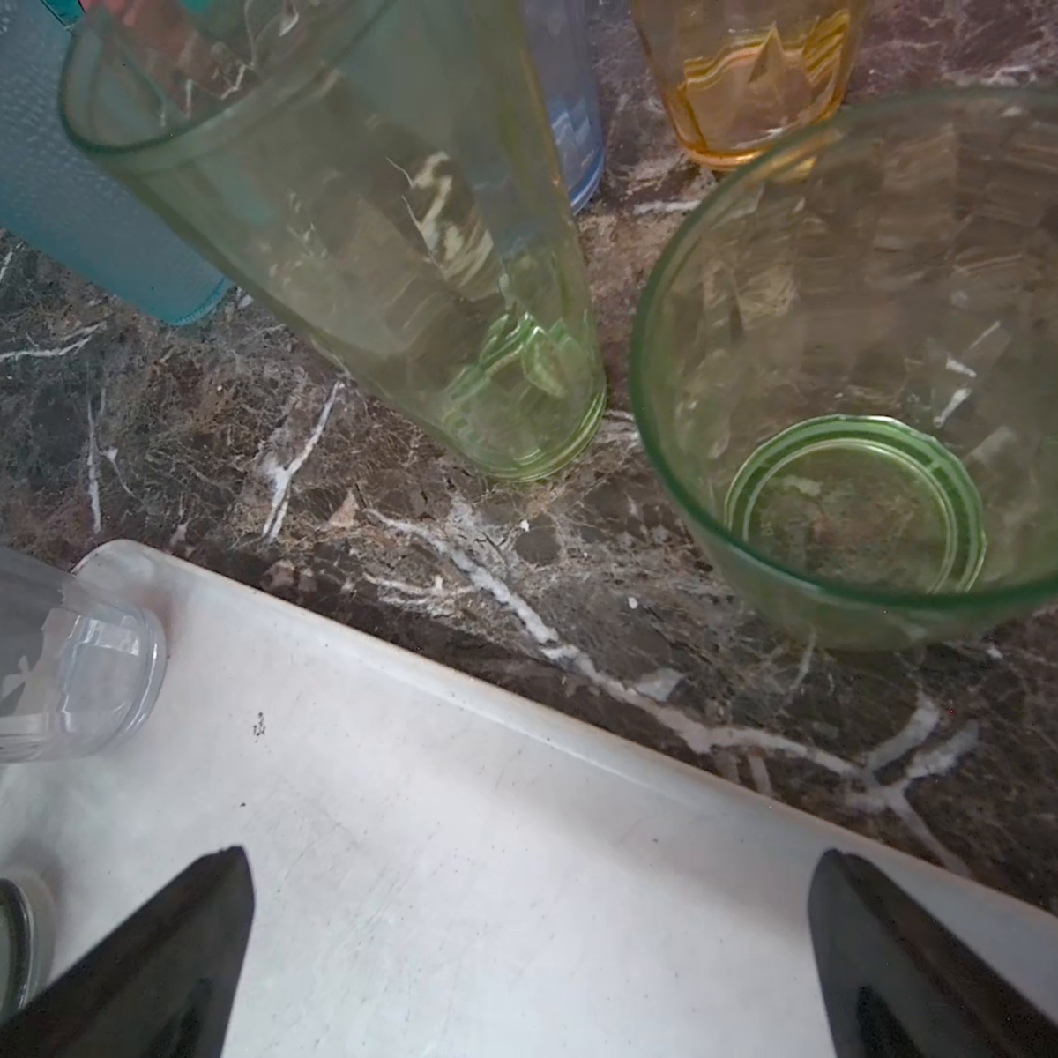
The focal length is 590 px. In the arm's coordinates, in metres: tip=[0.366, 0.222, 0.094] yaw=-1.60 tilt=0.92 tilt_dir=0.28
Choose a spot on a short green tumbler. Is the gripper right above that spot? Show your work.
Short green tumbler: pixel (971, 277)
Where the gripper would land: (629, 857)
Error right in the picture ≈ 0.088 m
Error up in the picture ≈ 0.103 m
Picture right, in the arm's axes = (cos(yaw), sin(yaw)) = (cos(-1.60), sin(-1.60)) = (-0.029, -1.000)
Picture up, in the arm's axes = (-sin(yaw), cos(yaw)) = (1.000, -0.029)
Move = error right × picture right + error up × picture up = 0.088 × (-0.029, -1.000) + 0.103 × (1.000, -0.029) = (0.100, -0.091) m
Target = tip + move = (0.366, 0.222) + (0.100, -0.091) = (0.466, 0.131) m
Length of the move = √(0.100² + (-0.091)²) = 0.135 m
Lined up (within 0.02 m)? 0.135 ≥ 0.02, so no
